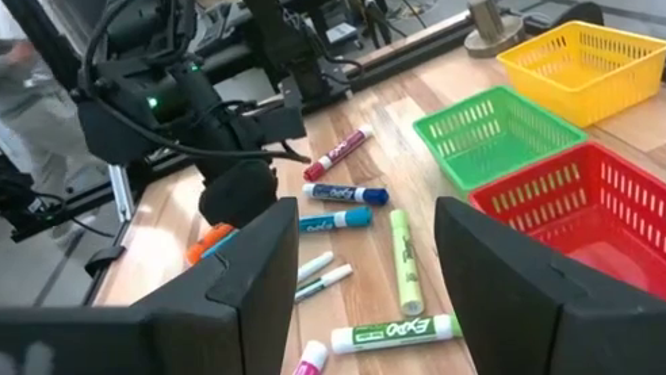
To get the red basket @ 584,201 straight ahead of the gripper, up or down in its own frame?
It's down in the gripper's frame.
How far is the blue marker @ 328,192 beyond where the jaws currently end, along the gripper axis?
Close to 0.373 m.
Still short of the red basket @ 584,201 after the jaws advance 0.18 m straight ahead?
yep
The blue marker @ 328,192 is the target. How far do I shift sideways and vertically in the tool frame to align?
Move 0.007 m left and 0.192 m down.
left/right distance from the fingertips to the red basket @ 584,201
It's 0.207 m right.
